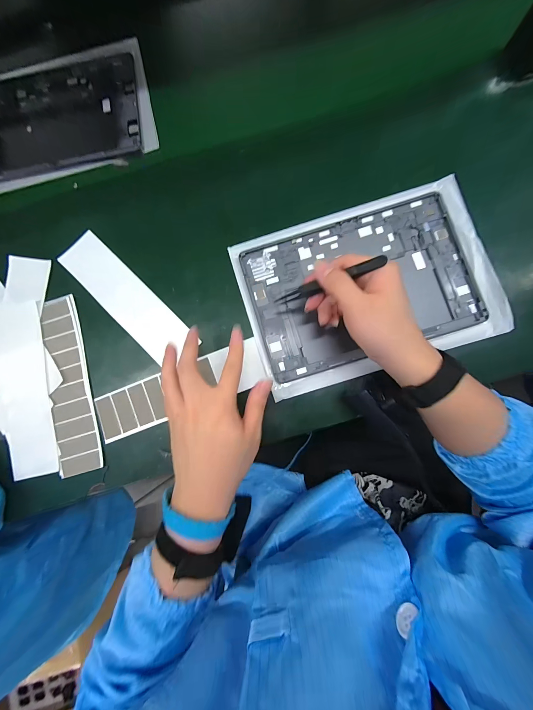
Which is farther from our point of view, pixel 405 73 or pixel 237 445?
pixel 405 73

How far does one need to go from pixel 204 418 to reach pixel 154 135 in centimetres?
40.2

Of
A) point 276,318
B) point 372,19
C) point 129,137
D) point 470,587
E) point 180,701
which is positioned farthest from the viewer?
point 372,19

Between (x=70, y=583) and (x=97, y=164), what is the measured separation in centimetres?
72.5

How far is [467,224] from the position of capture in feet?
1.03

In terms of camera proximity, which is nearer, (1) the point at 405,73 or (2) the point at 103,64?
(2) the point at 103,64

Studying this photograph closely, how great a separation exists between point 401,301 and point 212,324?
0.691ft

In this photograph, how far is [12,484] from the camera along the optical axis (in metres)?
0.32

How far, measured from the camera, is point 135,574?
24.6 cm

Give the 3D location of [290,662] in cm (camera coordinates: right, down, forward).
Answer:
(1.4, 18.2, 15.7)

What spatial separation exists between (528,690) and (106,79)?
728 mm

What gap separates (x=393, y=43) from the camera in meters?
0.45

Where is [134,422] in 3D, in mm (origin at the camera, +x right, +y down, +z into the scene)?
(-161, 82, 324)

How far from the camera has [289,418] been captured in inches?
12.51

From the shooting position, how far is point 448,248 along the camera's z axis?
1.054 feet

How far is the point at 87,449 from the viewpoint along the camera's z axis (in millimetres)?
324

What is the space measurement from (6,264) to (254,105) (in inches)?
21.68

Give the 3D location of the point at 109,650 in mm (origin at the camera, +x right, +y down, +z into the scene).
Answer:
(-135, 254, 228)

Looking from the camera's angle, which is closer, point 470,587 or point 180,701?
point 180,701

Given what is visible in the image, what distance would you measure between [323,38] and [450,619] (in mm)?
822

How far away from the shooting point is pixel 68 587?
19.66 inches

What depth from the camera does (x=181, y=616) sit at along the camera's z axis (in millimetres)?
228

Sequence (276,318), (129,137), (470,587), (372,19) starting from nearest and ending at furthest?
(470,587)
(276,318)
(129,137)
(372,19)
